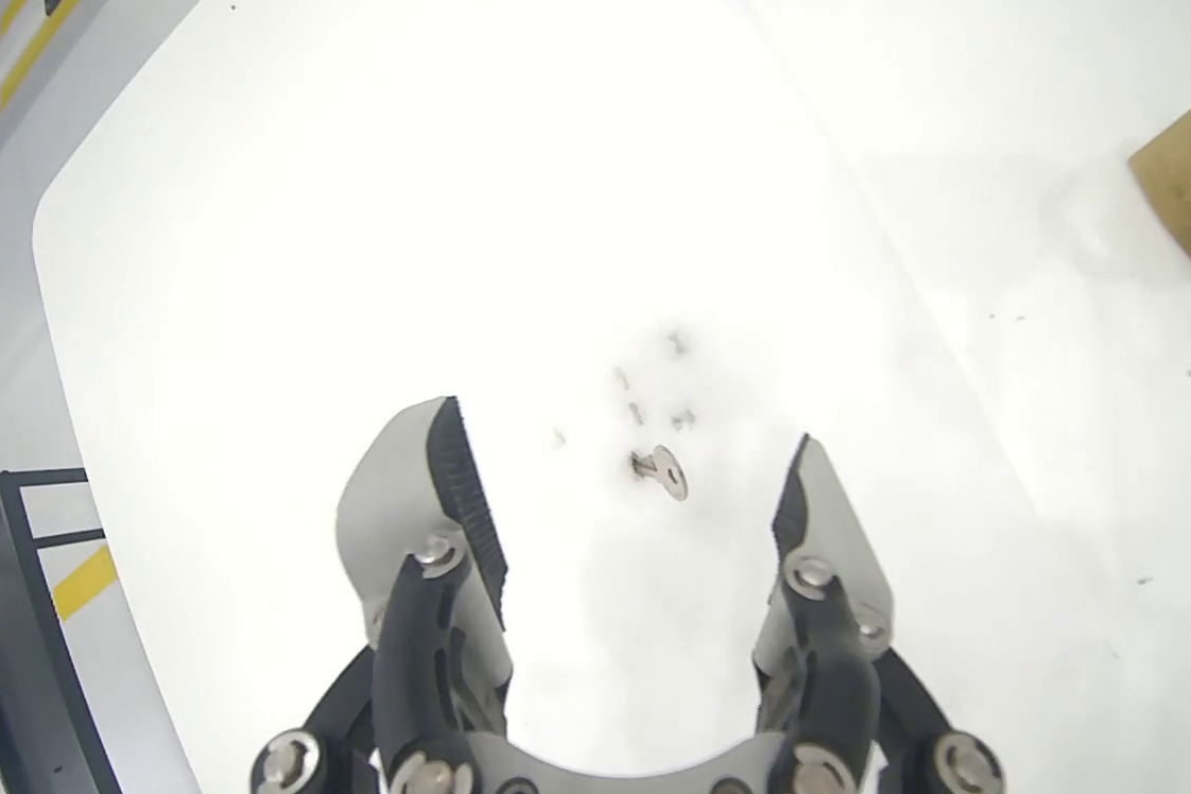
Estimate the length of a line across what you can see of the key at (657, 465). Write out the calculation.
True size ≈ 2.4 cm
Edges: (632, 451), (687, 482)
Size in pixels = sqrt((687 - 632)^2 + (482 - 451)^2) = 63 px
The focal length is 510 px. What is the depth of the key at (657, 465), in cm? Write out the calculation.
Distance = focal length * true size / size in pixels = 510 * 2.4 / 63 = 19.4 cm
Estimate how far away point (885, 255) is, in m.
0.167
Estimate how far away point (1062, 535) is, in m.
0.157
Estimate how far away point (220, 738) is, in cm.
26.8
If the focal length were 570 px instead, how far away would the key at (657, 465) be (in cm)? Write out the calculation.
Distance = focal length * true size / size in pixels = 570 * 2.4 / 63 = 21.7 cm
